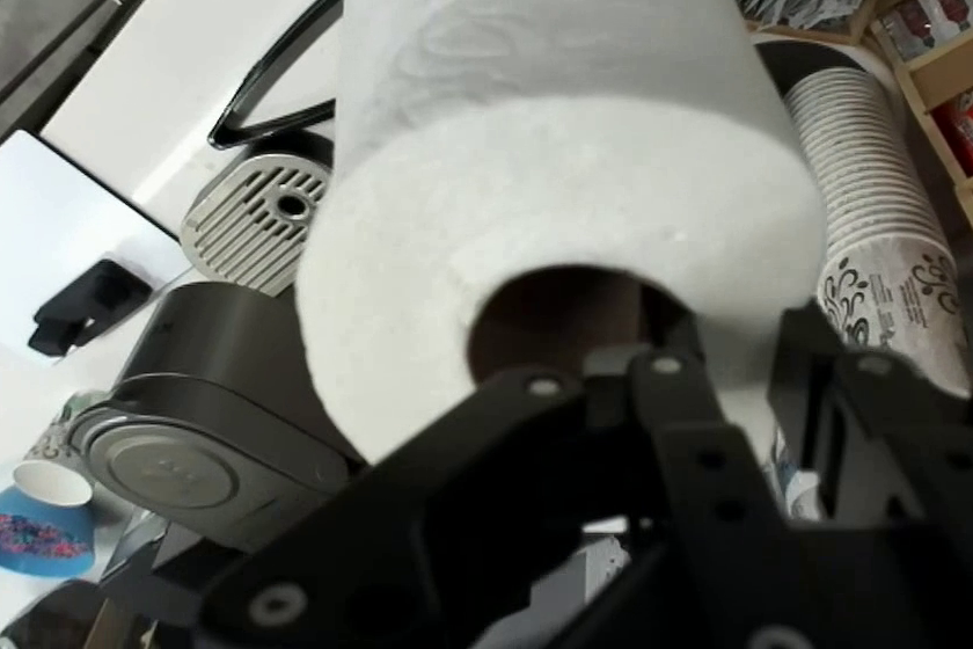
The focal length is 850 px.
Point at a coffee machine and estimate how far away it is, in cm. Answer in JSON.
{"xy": [199, 437], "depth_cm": 54.2}
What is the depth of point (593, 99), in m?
0.132
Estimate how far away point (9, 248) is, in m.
0.870
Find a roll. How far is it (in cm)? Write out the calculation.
Location: (558, 169)
Edges: (336, 145), (799, 149)
Size in pixels = √((799 - 336)² + (149 - 145)²) = 463 px
Physical size ≈ 7.8 cm
Depth = focal length × physical size / size in pixels = 850 × 7.8 / 463 = 14.3 cm
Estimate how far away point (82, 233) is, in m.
0.855
